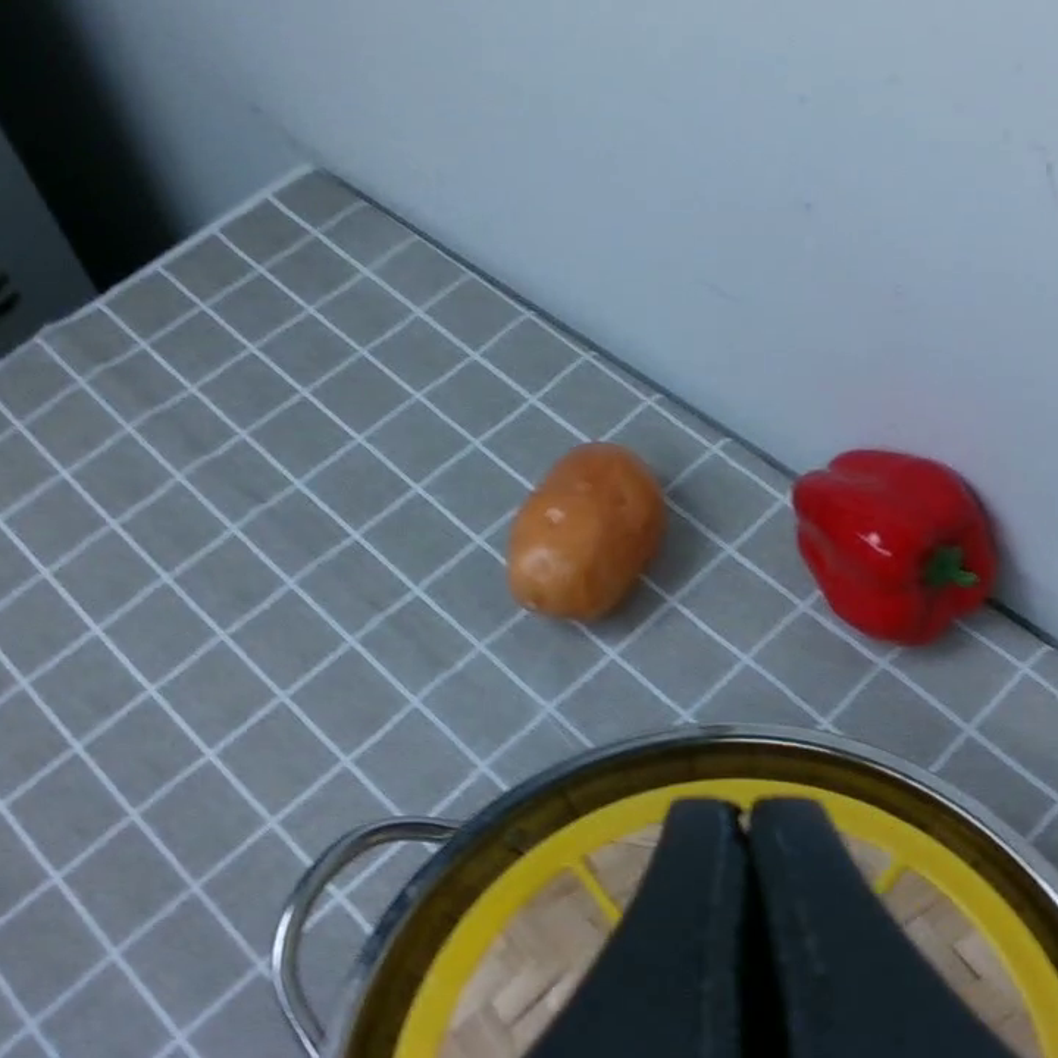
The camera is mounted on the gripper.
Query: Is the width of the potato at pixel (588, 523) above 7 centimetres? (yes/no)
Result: Yes
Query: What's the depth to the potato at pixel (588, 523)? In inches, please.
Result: 23.5 inches
